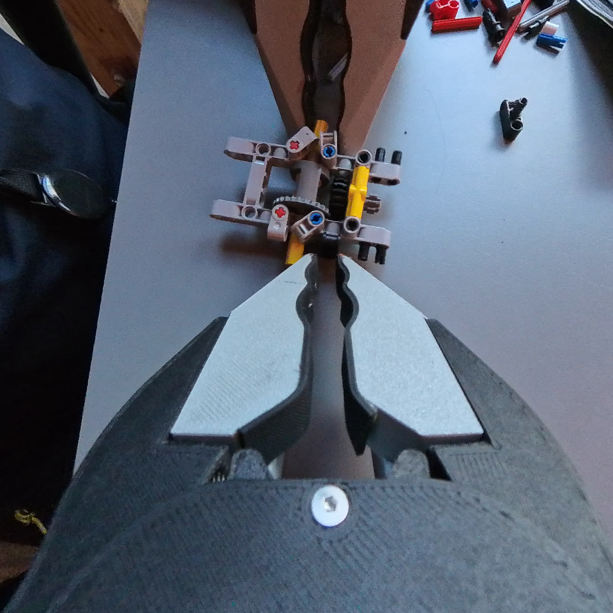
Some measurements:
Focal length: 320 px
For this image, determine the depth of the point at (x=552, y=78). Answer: 172 millimetres
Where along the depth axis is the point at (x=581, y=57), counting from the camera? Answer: 173 millimetres
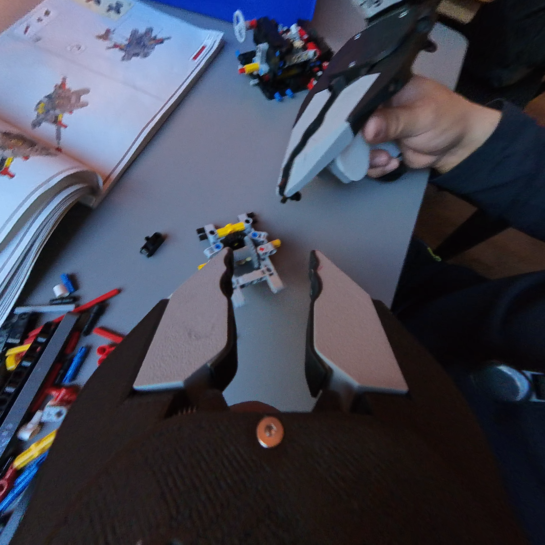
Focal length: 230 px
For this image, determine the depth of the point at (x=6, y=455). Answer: 144 millimetres
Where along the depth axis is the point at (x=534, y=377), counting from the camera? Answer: 153 millimetres
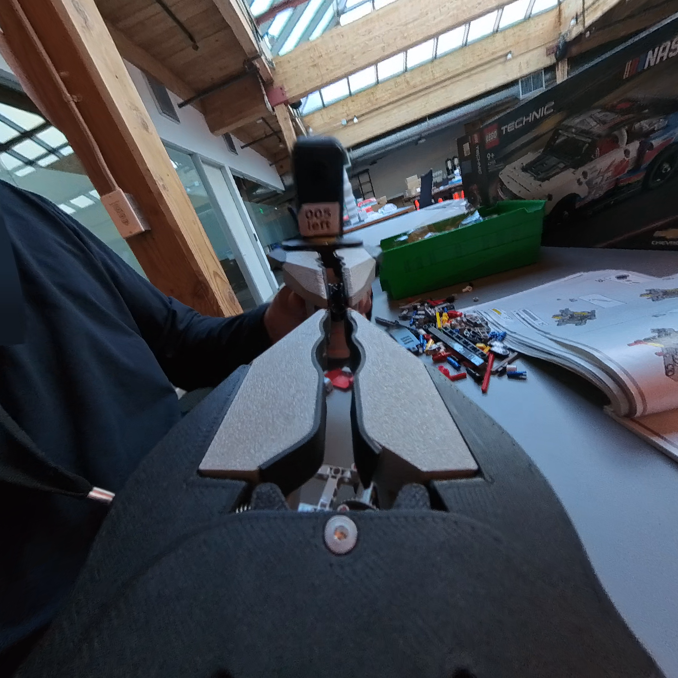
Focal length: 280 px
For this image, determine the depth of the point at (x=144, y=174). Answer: 809 millimetres
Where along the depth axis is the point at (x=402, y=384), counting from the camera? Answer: 88 millimetres
